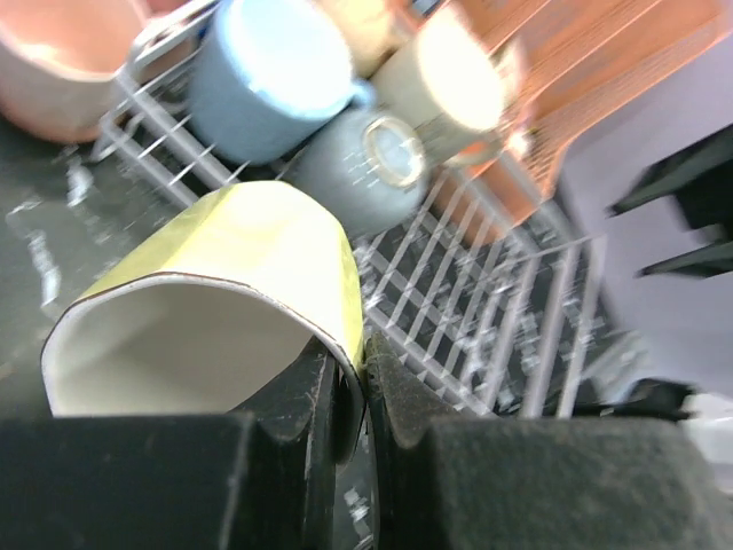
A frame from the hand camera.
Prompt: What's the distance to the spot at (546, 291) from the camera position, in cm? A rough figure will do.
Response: 66

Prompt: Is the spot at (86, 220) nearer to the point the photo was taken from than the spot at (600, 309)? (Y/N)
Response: Y

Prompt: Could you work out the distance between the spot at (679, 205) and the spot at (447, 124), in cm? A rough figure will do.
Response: 19

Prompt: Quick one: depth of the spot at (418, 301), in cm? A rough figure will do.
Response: 50

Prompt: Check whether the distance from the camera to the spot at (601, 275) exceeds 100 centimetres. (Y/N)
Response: N

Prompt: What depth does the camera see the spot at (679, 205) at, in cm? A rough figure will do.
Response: 35

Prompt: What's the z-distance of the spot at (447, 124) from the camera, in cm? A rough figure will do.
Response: 36

